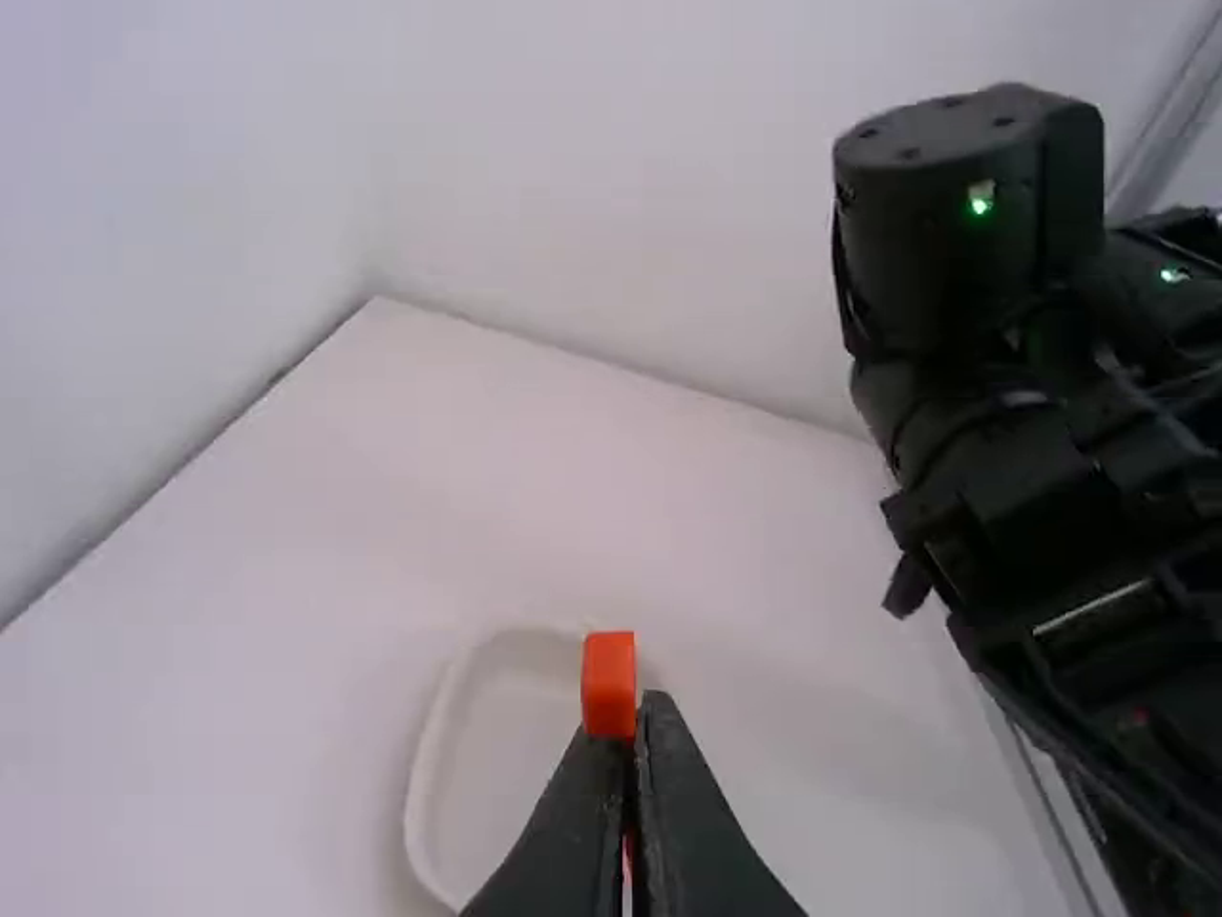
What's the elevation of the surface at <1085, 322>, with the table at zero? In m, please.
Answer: Roughly 0.35m
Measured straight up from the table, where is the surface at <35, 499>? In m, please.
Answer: Roughly 0.05m
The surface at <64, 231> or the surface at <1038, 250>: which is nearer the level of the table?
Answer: The surface at <64, 231>
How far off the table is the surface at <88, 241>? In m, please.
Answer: Roughly 0.19m
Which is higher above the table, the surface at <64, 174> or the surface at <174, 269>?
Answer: The surface at <64, 174>
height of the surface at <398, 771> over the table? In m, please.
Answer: Roughly 0.00m
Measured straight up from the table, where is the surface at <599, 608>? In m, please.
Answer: Roughly 0.00m
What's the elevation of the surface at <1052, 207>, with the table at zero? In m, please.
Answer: Roughly 0.38m
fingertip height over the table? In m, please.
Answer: Roughly 0.31m
